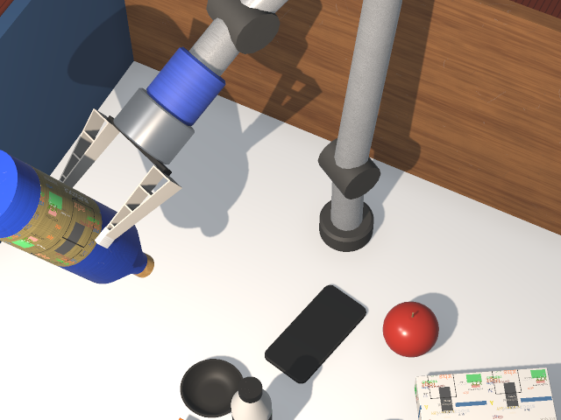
> Now find how far the bowl seen at <210, 388> is from the spot at pixel <322, 301>.
Approximately 0.20 metres
> Based on this photo, what's the distance between the spot at pixel <26, 155> and the phone seen at <315, 333>?
Approximately 0.48 metres
> The bottle seen at <251, 401> and the spot at pixel <450, 144>: distance?
Approximately 0.50 metres
